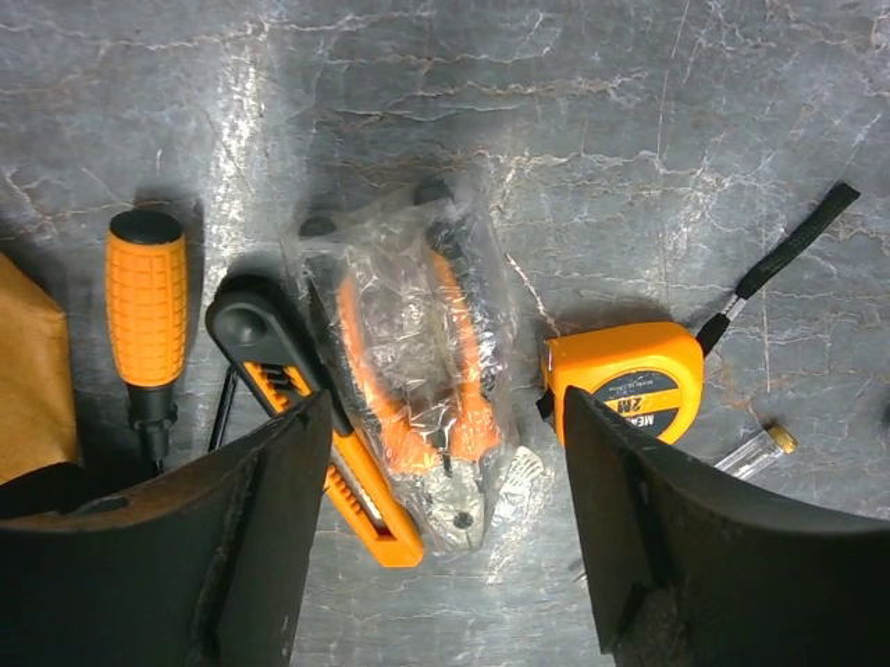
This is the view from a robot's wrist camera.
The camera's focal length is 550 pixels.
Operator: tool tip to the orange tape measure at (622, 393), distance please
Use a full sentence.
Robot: From the fingertips, the distance to the orange tape measure at (622, 393) comes to 8.5 cm.
